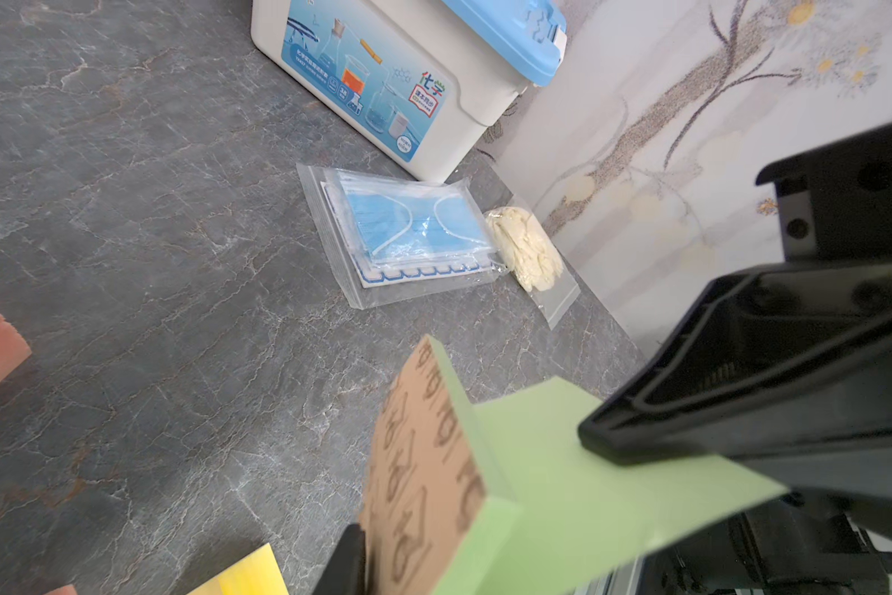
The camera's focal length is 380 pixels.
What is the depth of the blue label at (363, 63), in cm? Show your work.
Actual size: about 9.6 cm
Edge pixels: (333, 101), (392, 29)
Apparent size = sqrt((392 - 333)^2 + (101 - 29)^2) = 93 px
Distance from the camera = focal length * actual size / apparent size = 380 * 9.6 / 93 = 39.2 cm
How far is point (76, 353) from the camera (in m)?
0.22
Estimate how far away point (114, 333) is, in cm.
23.5
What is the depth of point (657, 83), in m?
0.50
